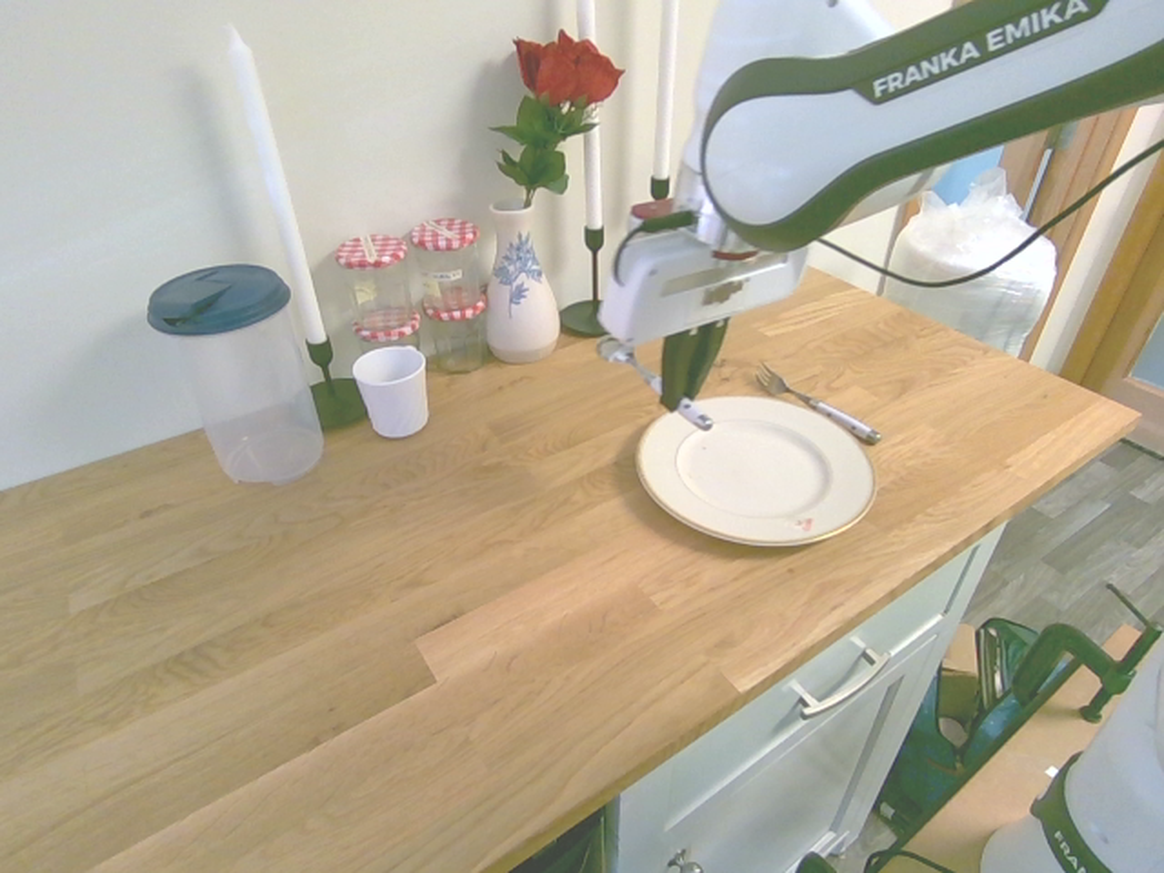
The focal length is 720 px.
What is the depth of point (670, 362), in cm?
62.1
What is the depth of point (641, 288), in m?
0.514
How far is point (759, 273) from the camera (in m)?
0.585
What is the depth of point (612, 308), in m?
0.531
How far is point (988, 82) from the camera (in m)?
0.299
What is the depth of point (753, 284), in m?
0.589
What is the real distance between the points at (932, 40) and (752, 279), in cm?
28.1
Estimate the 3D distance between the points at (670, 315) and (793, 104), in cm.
21.7
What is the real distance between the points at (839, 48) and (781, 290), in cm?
22.0
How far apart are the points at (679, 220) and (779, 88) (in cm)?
16.8
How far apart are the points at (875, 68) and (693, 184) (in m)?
0.188
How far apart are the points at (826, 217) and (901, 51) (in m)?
0.078
